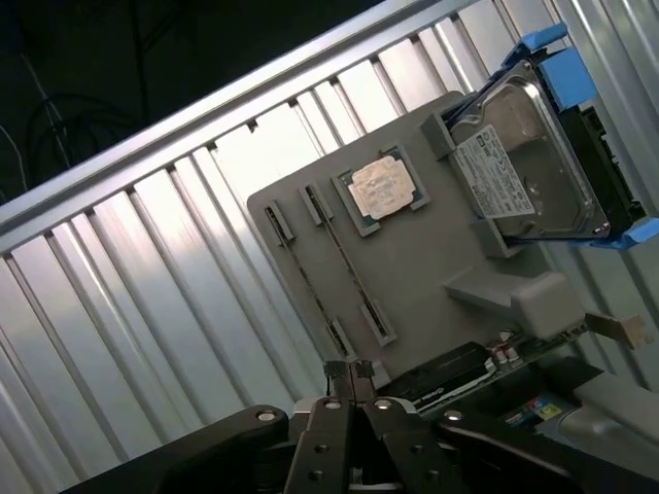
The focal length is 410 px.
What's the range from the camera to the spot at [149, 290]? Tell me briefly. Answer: It's about 34.8 centimeters away.
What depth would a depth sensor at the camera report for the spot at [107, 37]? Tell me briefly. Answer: I'd estimate 114.5 centimeters.
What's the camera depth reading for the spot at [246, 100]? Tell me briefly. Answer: I'd say 34.7 centimeters.
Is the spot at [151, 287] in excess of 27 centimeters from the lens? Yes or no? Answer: yes
